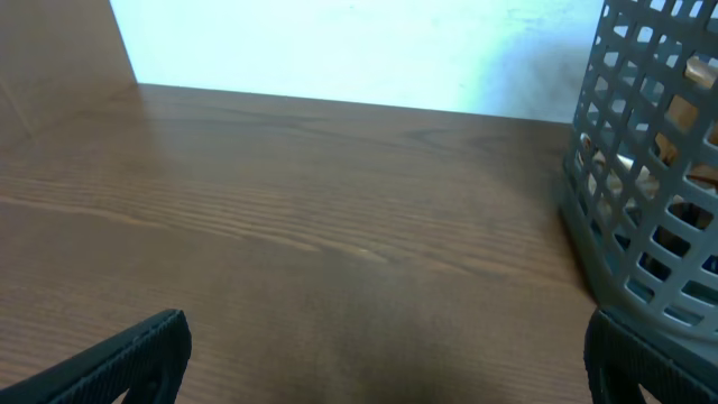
Prompt: In this image, which is closer: the surface at column 578, row 138 or the white wall @ column 336, row 51?
Response: The surface at column 578, row 138.

Prompt: In this image, which is closer: the surface at column 70, row 185 or the surface at column 545, row 93?
Response: The surface at column 70, row 185.

Prompt: In this image, which is closer: the surface at column 210, row 90 or the surface at column 396, row 184?
Response: The surface at column 396, row 184.

Prompt: In this image, which is closer: the surface at column 356, row 43 or the surface at column 130, row 248?
Response: The surface at column 130, row 248.

Prompt: In three-dimensional space, how far apart are the white wall @ column 336, row 51 and the surface at column 545, row 93 (centimetres)?
Response: ~33.2 cm.

